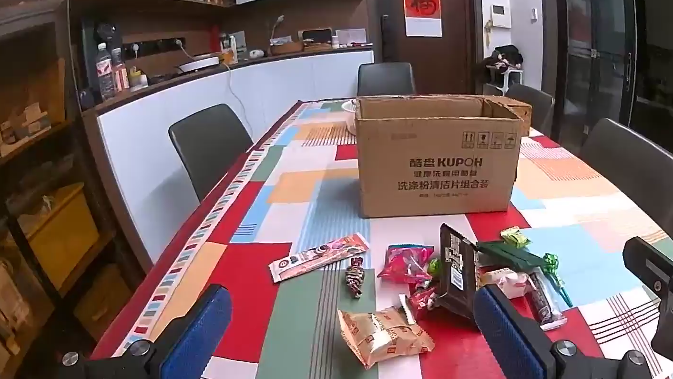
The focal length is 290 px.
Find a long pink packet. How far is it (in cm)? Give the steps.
Position in the image: (344, 247)
Opposite edges: (271, 273), (365, 240)
Size in pixels = sqrt((365 - 271)^2 + (273 - 240)^2) = 100 px
Physical size: about 12.6 cm
Depth = focal length * physical size / size in pixels = 290 * 12.6 / 100 = 36.5 cm
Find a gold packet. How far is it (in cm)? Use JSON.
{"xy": [378, 336], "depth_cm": 21.3}
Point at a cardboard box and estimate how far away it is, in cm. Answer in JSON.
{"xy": [431, 155], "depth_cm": 37.2}
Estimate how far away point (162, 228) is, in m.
1.002
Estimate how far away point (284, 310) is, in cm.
29.3
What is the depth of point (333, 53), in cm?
195.6
